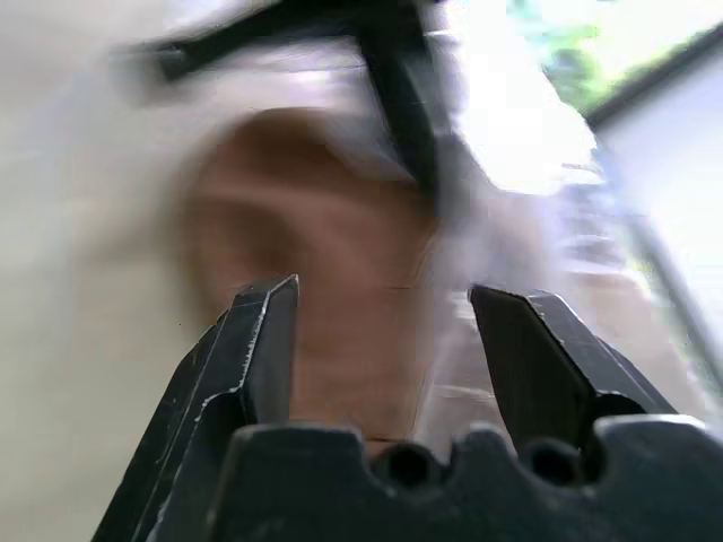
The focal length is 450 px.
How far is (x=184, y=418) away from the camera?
60 millimetres

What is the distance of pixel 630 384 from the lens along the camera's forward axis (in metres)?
0.063

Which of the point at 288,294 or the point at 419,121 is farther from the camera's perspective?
the point at 419,121

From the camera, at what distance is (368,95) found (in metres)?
0.161

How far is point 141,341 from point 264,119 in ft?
0.383

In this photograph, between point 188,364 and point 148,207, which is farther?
point 148,207

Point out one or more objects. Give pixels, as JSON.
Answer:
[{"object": "cap", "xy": [327, 225]}]

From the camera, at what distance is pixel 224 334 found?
0.072 m

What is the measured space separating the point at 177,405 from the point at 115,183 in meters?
0.143

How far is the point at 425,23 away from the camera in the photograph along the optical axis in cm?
15.2

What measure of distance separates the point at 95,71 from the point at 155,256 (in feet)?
0.296

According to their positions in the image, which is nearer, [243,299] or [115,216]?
[243,299]

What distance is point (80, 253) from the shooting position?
0.156 m

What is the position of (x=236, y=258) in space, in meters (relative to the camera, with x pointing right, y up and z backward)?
(-0.050, 0.005, -0.186)

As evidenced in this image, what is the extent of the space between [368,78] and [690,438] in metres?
0.137

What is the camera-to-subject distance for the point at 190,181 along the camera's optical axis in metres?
0.191

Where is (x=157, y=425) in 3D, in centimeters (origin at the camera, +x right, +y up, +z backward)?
(-2.7, -2.1, -6.1)

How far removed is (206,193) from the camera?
189 millimetres
